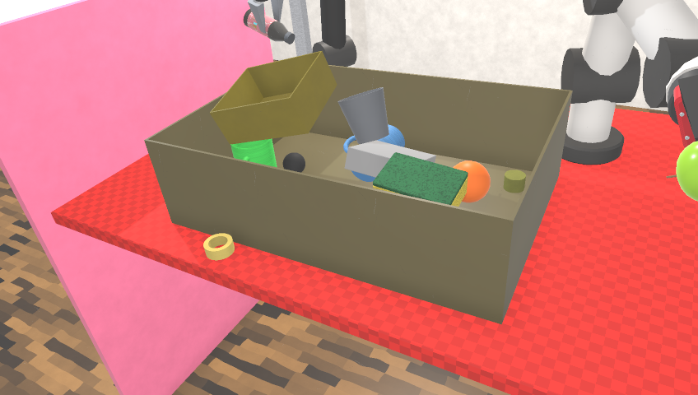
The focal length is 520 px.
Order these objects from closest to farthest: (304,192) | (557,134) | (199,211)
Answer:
(304,192) → (557,134) → (199,211)

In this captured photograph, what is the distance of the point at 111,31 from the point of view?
3.672 ft

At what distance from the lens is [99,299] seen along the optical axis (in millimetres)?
1237

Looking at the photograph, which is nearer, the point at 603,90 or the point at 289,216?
the point at 289,216

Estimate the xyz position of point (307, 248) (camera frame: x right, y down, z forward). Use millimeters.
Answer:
(-64, 78, 798)

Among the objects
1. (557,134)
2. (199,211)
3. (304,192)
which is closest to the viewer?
(304,192)

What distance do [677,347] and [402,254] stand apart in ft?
1.154

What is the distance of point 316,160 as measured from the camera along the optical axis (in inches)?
43.07

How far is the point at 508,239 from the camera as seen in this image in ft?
1.997

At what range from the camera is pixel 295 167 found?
1.022m

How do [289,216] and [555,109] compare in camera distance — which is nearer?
[289,216]

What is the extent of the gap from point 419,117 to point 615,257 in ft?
1.471

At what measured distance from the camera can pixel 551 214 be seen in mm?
875

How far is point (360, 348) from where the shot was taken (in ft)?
5.312

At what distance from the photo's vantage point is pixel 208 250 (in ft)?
2.756

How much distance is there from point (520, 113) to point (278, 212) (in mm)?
476

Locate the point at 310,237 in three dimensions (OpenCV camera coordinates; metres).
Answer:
(-0.058, 0.060, 0.780)

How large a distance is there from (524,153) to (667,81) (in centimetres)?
28.7

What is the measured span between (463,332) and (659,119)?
76.6 cm

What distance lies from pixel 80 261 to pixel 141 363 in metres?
0.384

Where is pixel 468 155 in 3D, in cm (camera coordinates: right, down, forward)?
(23.9, -8.3, 103.5)

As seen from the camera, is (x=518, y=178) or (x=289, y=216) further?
(x=518, y=178)

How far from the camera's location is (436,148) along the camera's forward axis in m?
1.062
